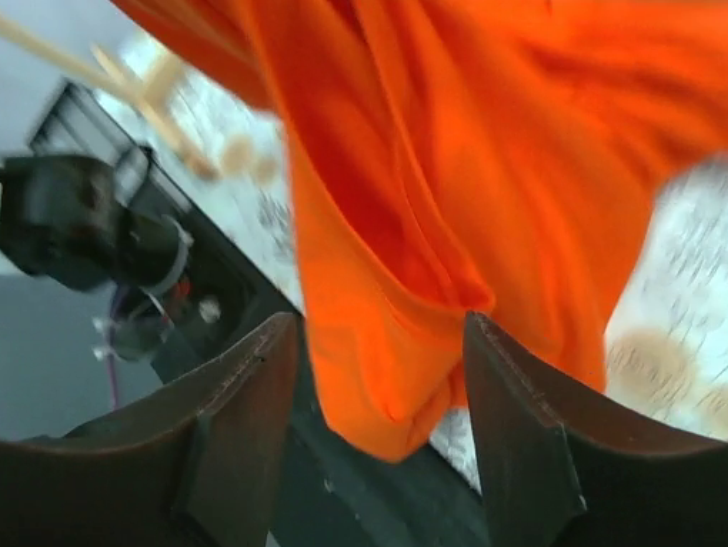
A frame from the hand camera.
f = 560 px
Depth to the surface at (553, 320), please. 25.8 centimetres
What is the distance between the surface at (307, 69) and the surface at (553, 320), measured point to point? 15.9 centimetres
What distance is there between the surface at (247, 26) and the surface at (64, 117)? 60.5 centimetres
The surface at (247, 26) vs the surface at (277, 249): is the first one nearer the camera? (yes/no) yes
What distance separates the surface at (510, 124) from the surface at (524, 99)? 1.1 centimetres
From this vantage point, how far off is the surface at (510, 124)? 22.5 centimetres
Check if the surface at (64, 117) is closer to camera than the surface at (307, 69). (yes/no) no
